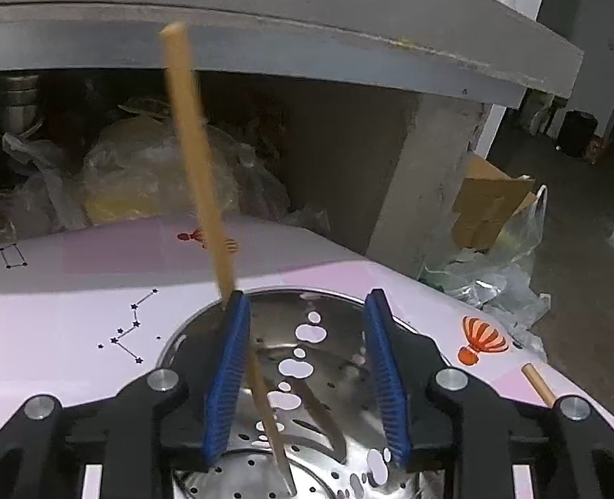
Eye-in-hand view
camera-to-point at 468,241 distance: 40 inches
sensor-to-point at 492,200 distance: 37 inches
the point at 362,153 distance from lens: 19 inches
